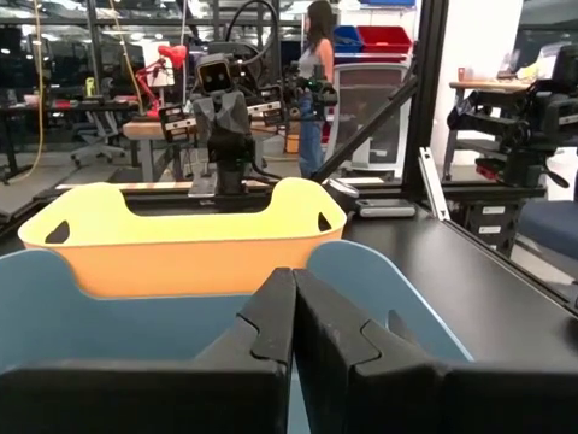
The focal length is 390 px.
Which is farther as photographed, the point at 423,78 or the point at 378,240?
the point at 423,78

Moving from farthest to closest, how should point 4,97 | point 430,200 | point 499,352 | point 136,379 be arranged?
point 4,97
point 430,200
point 499,352
point 136,379

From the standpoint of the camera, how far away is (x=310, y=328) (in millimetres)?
82

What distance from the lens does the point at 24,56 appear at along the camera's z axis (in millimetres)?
3968

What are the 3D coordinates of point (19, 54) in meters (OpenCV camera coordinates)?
(-2.897, -1.749, 3.955)

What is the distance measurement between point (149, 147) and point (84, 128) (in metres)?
2.346

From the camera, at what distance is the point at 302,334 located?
0.288 ft

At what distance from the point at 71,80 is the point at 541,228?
4464 millimetres

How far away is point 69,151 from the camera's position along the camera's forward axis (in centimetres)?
454.1

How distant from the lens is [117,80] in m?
3.894

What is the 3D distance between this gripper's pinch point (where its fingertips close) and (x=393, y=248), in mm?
578

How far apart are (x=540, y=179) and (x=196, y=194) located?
755mm

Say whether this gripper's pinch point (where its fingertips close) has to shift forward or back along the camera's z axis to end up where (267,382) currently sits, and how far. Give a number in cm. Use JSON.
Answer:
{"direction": "back", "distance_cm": 7.4}

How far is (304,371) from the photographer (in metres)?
0.089

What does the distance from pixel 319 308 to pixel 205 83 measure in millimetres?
554

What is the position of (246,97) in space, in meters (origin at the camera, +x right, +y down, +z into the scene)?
(-0.066, -0.182, 0.592)

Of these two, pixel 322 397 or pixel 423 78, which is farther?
pixel 423 78

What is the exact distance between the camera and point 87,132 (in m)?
4.475

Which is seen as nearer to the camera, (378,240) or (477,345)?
(477,345)

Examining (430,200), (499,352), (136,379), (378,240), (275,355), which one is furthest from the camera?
(430,200)

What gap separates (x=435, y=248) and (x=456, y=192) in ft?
0.955

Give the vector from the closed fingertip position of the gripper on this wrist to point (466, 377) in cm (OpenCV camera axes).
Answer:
(1.5, -0.6, -7.3)

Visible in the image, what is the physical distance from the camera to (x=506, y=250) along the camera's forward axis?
3.019 feet

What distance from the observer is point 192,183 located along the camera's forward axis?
90.8cm

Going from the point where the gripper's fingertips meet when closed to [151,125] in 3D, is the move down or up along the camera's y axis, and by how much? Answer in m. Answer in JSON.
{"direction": "up", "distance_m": 0.604}

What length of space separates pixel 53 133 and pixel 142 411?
5.321 metres

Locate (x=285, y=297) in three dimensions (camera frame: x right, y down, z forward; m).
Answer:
(-0.001, 0.017, 0.084)
